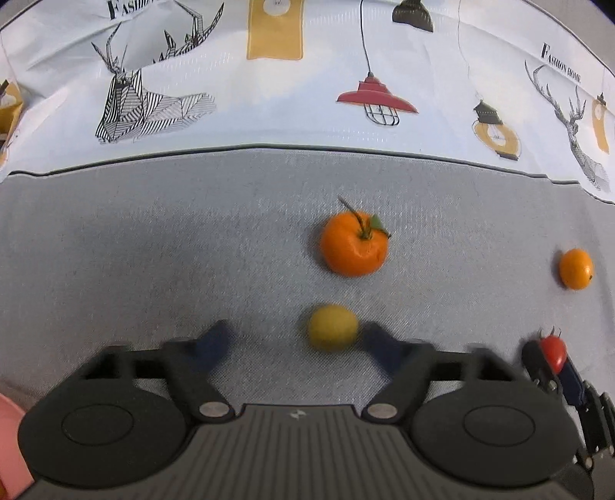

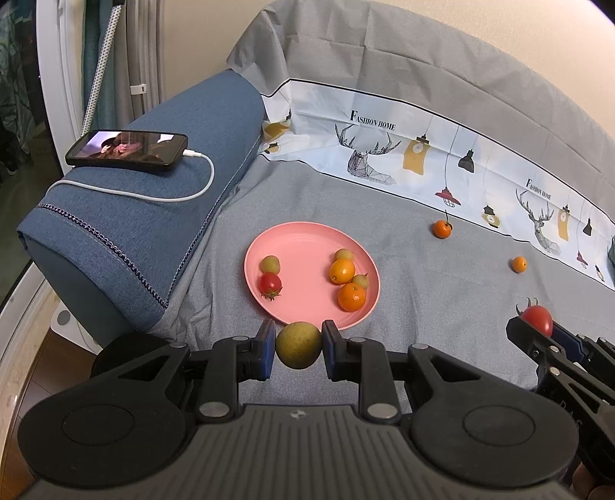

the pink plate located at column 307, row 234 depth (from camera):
47 centimetres
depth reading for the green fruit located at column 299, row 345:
13 centimetres
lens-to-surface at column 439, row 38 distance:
51 centimetres
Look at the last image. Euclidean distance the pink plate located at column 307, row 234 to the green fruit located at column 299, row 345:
35 centimetres
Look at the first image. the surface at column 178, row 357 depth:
8 centimetres
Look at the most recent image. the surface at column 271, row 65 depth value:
59 centimetres
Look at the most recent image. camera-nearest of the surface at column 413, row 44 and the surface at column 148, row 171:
the surface at column 148, row 171
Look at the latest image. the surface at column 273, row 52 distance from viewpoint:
57 centimetres
